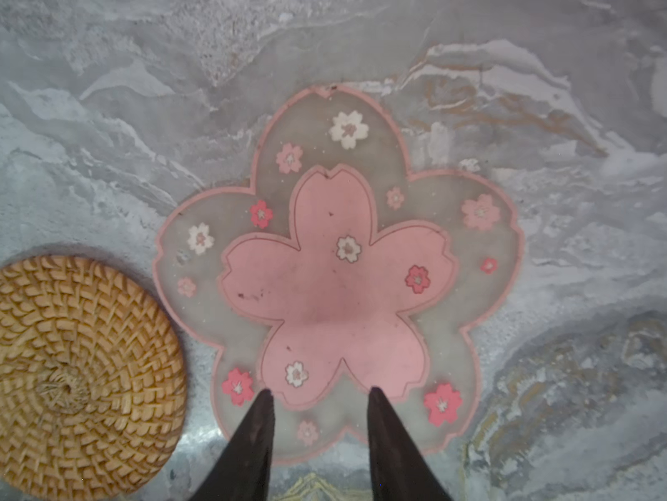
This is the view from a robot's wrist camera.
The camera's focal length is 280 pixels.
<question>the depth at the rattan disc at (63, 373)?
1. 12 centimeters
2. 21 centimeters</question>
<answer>1</answer>
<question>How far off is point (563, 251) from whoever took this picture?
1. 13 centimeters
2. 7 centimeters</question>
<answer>1</answer>
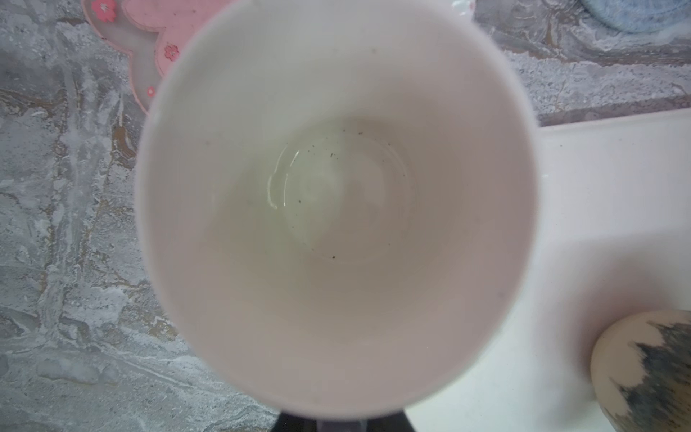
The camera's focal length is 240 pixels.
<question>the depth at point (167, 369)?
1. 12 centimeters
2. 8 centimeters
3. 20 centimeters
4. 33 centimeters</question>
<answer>3</answer>
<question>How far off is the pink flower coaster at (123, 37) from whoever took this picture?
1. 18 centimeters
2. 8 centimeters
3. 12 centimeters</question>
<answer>1</answer>
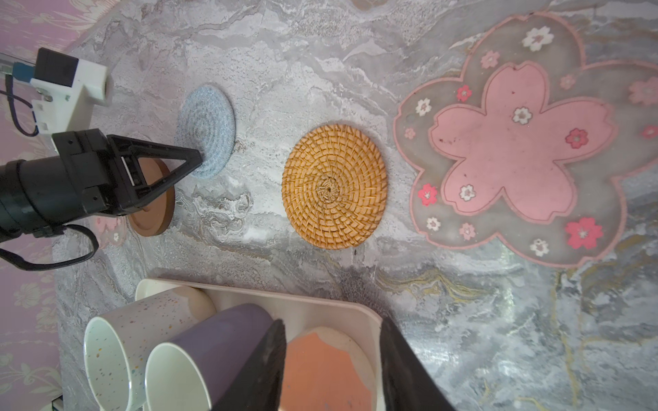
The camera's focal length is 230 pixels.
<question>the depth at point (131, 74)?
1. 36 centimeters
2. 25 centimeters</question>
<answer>1</answer>
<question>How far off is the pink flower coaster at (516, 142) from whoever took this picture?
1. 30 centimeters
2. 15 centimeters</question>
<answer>2</answer>
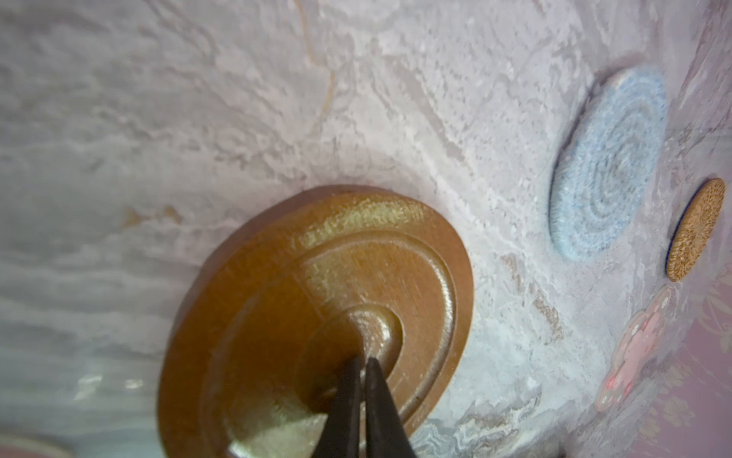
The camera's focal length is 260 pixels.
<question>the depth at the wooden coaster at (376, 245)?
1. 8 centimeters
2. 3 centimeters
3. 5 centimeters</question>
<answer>1</answer>
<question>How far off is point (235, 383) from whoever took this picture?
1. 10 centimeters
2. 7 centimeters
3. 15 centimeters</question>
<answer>2</answer>
